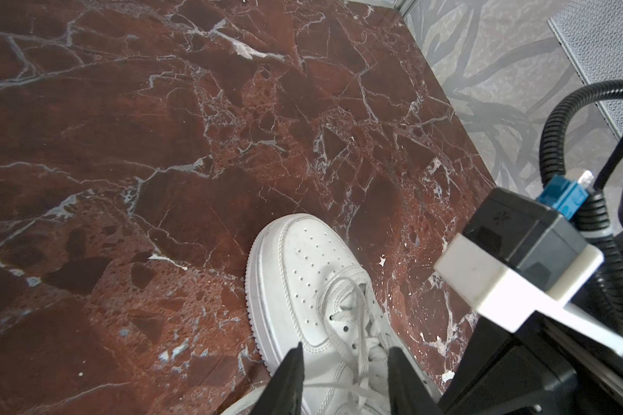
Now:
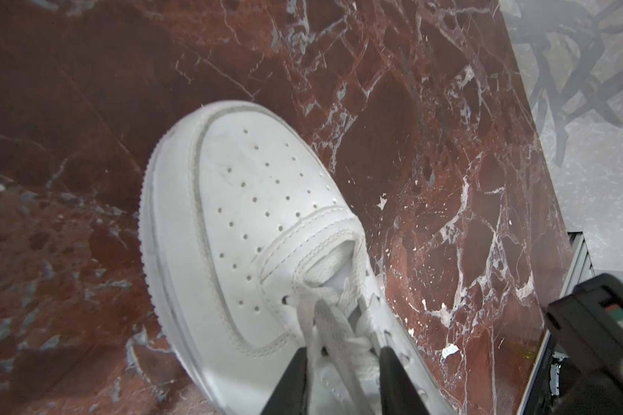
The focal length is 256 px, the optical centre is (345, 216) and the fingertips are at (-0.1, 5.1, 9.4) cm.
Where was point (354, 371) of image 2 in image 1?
[370, 356]
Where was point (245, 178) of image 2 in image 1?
[307, 254]
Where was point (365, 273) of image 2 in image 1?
[372, 302]
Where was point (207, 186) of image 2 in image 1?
[288, 260]
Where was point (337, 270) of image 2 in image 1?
[357, 300]
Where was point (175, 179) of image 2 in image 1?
[272, 258]
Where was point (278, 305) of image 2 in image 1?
[327, 321]
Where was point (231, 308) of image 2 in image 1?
[301, 324]
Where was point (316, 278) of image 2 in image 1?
[346, 304]
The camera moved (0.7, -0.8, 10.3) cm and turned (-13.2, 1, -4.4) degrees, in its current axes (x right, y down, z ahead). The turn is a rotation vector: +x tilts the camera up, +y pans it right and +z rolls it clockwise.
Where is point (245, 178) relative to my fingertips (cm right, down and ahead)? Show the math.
Same point in image 1: (307, 254)
Lens distortion: small
With the camera's turn undone = (307, 254) rotated by (13.2, -1, 4.4) degrees = (302, 192)
Parallax in x = 302 - 245 = 57 px
Pixels from centre = 302 - 345 = -43 px
Depth = (focal length · move right - pixels from centre · move ahead) / parallax = (256 · 0.7 - (-43) · 10.3) / 57 = (179.2 - (-442.9)) / 57 = 622.1 / 57 = 10.9 cm
Right of the camera = (x - centre x) · depth / focal length = (245 - 345) · 10.9 / 256 = -4.3 cm
Down from the camera = (y - centre y) · depth / focal length = (178 - 216) · 10.9 / 256 = -1.6 cm
Offset = (right, down, depth) - fingertips = (-4.3, -1.6, 10.9) - (-0.1, 5.1, 9.4) = (-4.2, -6.7, 1.5) cm
Is that point where the fingertips would close? no
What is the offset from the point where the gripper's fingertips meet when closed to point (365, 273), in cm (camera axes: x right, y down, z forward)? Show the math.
Same point in image 1: (372, 302)
Lens distortion: small, but non-square pixels can throw off triangulation
Estimated depth ≈ 11.2 cm
Right of the camera = (x - centre x) · depth / focal length = (365 - 345) · 11.2 / 256 = 0.9 cm
Down from the camera = (y - centre y) · depth / focal length = (273 - 216) · 11.2 / 256 = 2.5 cm
Offset = (right, down, depth) - fingertips = (0.9, 2.5, 11.2) - (-0.1, 5.1, 9.4) = (1.0, -2.6, 1.8) cm
Is that point where the fingertips would close? no
